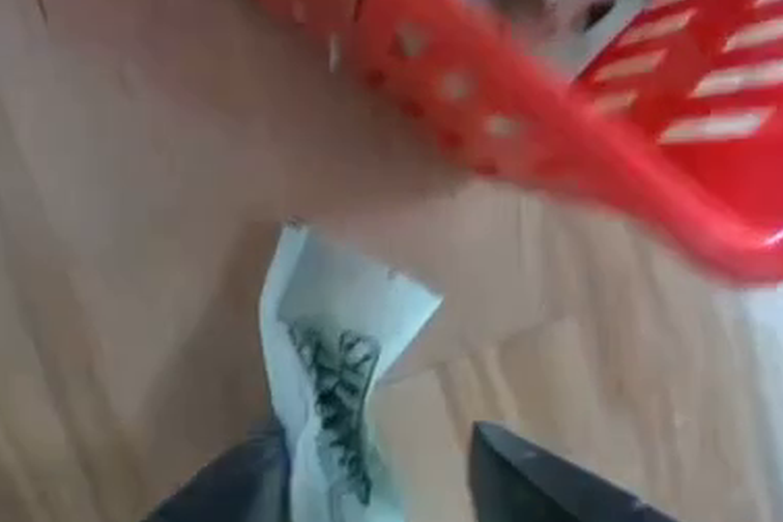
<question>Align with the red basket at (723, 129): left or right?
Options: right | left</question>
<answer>right</answer>
